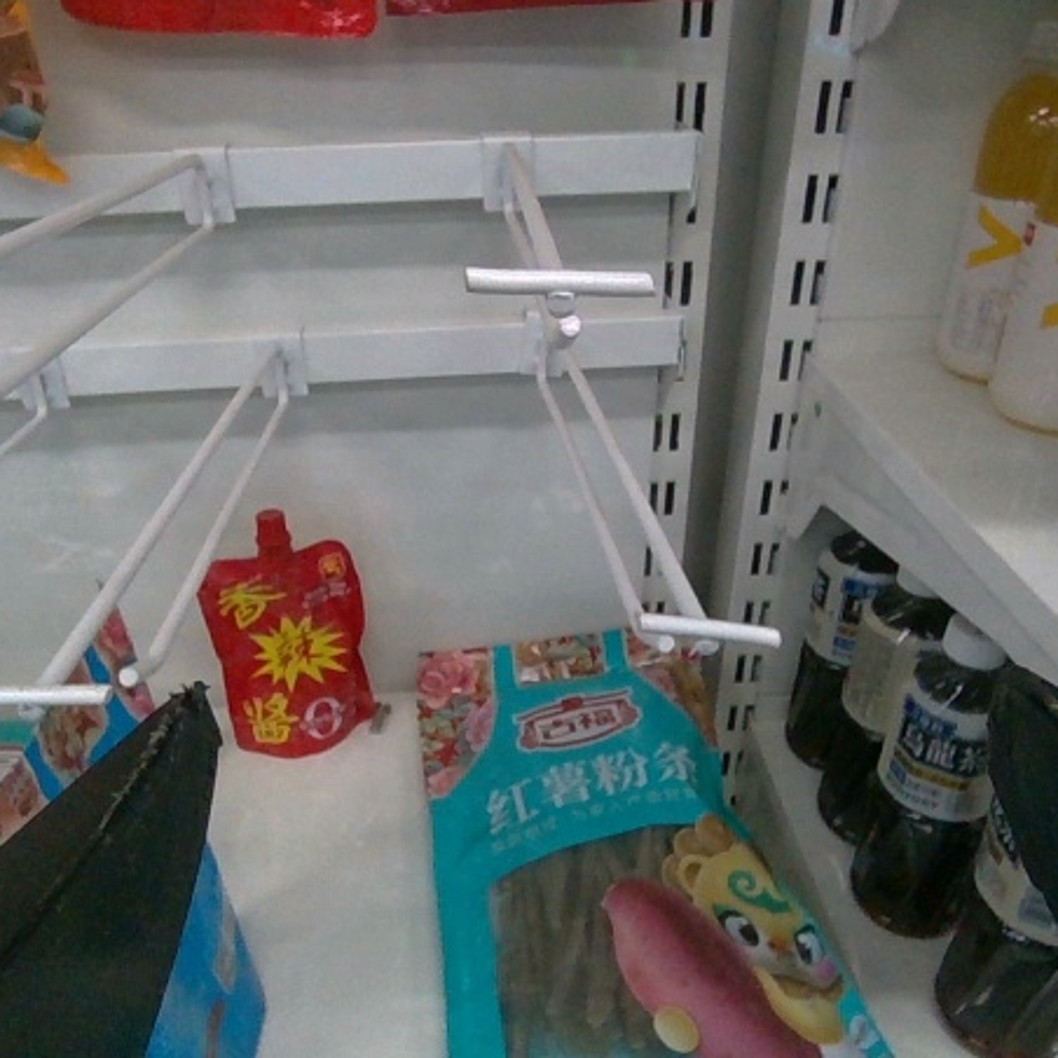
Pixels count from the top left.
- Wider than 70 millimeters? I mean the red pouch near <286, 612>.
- Yes
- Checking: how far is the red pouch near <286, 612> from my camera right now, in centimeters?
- Approximately 57.9 centimeters.
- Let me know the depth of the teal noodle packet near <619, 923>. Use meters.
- I'd estimate 0.452 meters.
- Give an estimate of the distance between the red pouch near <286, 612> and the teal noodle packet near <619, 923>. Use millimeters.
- 267 millimeters
